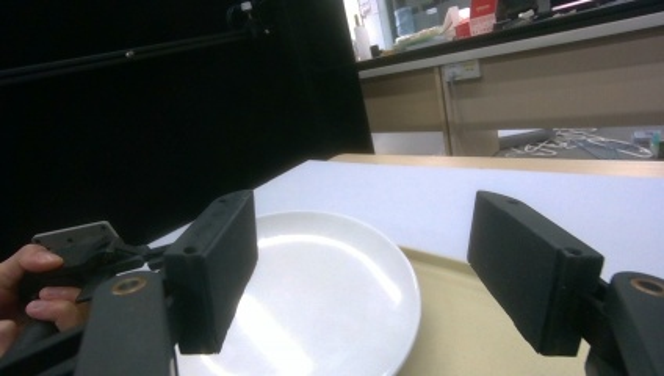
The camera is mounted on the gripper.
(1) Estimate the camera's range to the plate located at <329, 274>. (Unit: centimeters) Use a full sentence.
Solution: The distance from the camera to the plate located at <329, 274> is 33.6 centimeters.
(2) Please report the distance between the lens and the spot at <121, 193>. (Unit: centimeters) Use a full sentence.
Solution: The estimated depth of the spot at <121, 193> from the camera is 87.0 centimeters.
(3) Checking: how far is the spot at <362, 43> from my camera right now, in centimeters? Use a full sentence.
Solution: Looking through the camera, the spot at <362, 43> is about 208.6 centimeters away.
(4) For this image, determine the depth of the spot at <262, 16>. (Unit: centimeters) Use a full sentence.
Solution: The spot at <262, 16> appears at a camera distance of 112.3 centimeters.
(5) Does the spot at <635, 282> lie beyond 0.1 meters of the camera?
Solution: no
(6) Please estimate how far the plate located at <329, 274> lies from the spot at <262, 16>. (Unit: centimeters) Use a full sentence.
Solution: Going straight from the plate located at <329, 274> to the spot at <262, 16> covers 104.8 centimeters.
